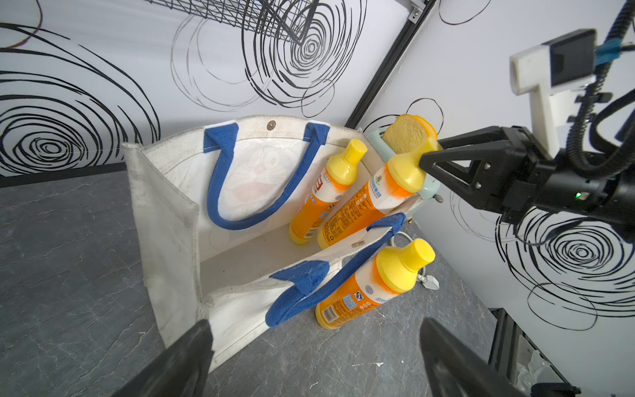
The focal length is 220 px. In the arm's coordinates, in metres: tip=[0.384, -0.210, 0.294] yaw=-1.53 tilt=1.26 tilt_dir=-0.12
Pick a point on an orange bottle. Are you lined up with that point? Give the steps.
Orange bottle: at (398, 181)
Where the gripper would land if lowered straight down: (218, 390)
Gap right in the image ~ 0.126 m
Gap up in the image ~ 0.174 m
Image right, in the arm's axes = (cos(yaw), sin(yaw)) = (cos(-1.53), sin(-1.53)) = (0.041, -0.999)
Image up, in the arm's axes = (-sin(yaw), cos(yaw)) = (0.999, 0.041)
Move = gap right * image right + gap up * image up = 0.126 * (0.041, -0.999) + 0.174 * (0.999, 0.041) = (0.179, -0.119) m
Goal = tip + move = (0.384, -0.210) + (0.179, -0.119) = (0.563, -0.329) m
Length of the move = sqrt(0.179**2 + (-0.119)**2) = 0.215 m
Lined up (within 0.02 m)? 0.215 >= 0.02, so no
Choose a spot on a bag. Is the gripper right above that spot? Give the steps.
Bag: at (221, 181)
Where the gripper would land if lowered straight down: (218, 390)
Gap right in the image ~ -0.067 m
Gap up in the image ~ 0.166 m
Image right, in the arm's axes = (cos(yaw), sin(yaw)) = (cos(-1.53), sin(-1.53)) = (0.041, -0.999)
Image up, in the arm's axes = (-sin(yaw), cos(yaw)) = (0.999, 0.041)
Move = gap right * image right + gap up * image up = -0.067 * (0.041, -0.999) + 0.166 * (0.999, 0.041) = (0.163, 0.074) m
Goal = tip + move = (0.384, -0.210) + (0.163, 0.074) = (0.547, -0.136) m
Length of the move = sqrt(0.163**2 + 0.074**2) = 0.179 m
Lined up (within 0.02 m)? 0.179 >= 0.02, so no
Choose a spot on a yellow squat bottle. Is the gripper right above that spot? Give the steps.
Yellow squat bottle: at (384, 277)
Where the gripper would land if lowered straight down: (218, 390)
Gap right in the image ~ 0.140 m
Gap up in the image ~ 0.089 m
Image right, in the arm's axes = (cos(yaw), sin(yaw)) = (cos(-1.53), sin(-1.53)) = (0.041, -0.999)
Image up, in the arm's axes = (-sin(yaw), cos(yaw)) = (0.999, 0.041)
Move = gap right * image right + gap up * image up = 0.140 * (0.041, -0.999) + 0.089 * (0.999, 0.041) = (0.095, -0.136) m
Goal = tip + move = (0.384, -0.210) + (0.095, -0.136) = (0.479, -0.346) m
Length of the move = sqrt(0.095**2 + (-0.136)**2) = 0.166 m
Lined up (within 0.02 m)? 0.166 >= 0.02, so no
